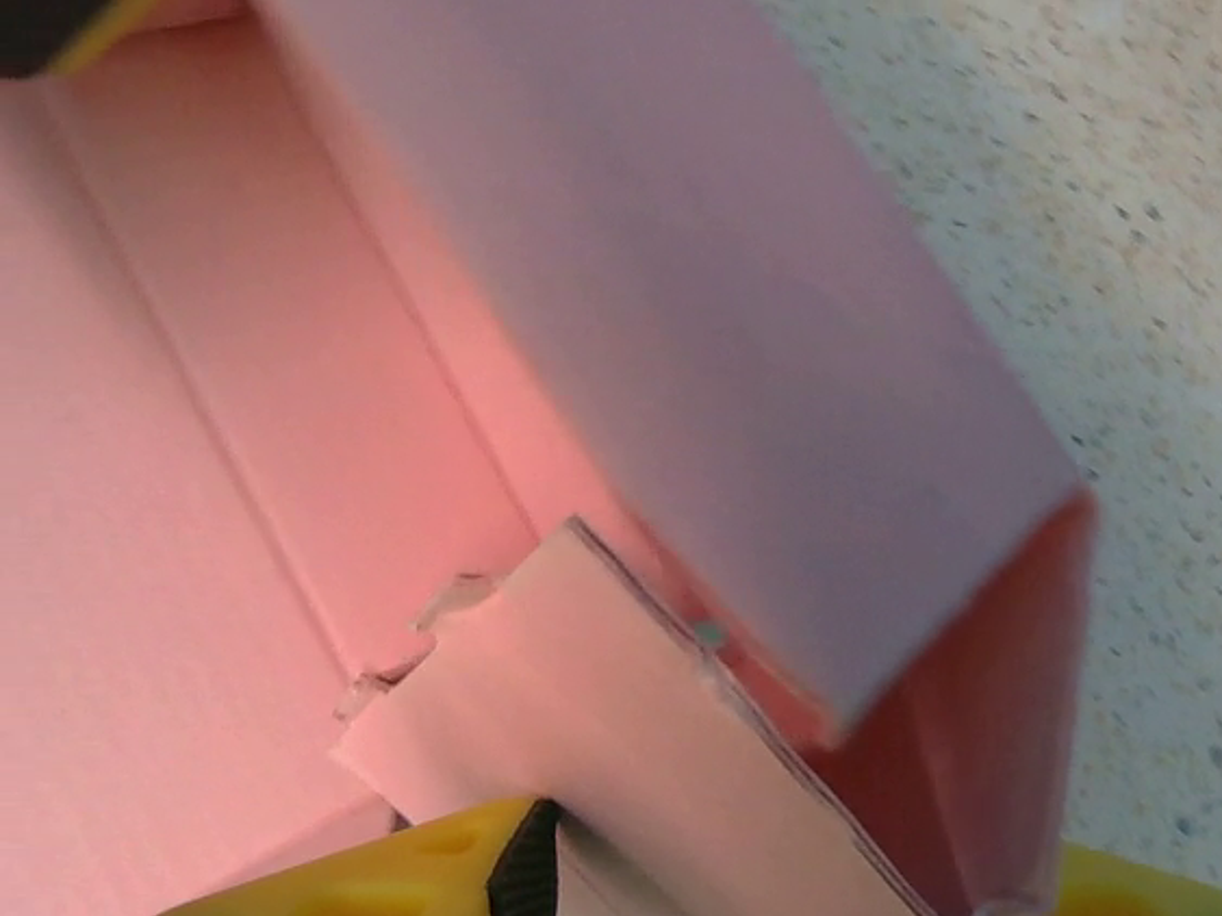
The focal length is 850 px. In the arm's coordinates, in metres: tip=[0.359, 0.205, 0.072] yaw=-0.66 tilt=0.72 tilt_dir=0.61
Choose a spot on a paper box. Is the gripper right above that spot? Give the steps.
Paper box: pixel (387, 283)
Where the gripper would land: (710, 841)
Gap right in the image ≈ -0.047 m
Gap up in the image ≈ 0.093 m
Image right, in the arm's axes = (cos(yaw), sin(yaw)) = (cos(-0.66), sin(-0.66)) = (0.790, -0.613)
Image up, in the arm's axes = (-sin(yaw), cos(yaw)) = (0.613, 0.790)
Move = gap right * image right + gap up * image up = -0.047 * (0.790, -0.613) + 0.093 * (0.613, 0.790) = (0.020, 0.102) m
Target = tip + move = (0.359, 0.205) + (0.020, 0.102) = (0.379, 0.307) m
Length of the move = sqrt(0.020^2 + 0.102^2) = 0.104 m
Lined up (within 0.02 m)? 0.104 >= 0.02, so no
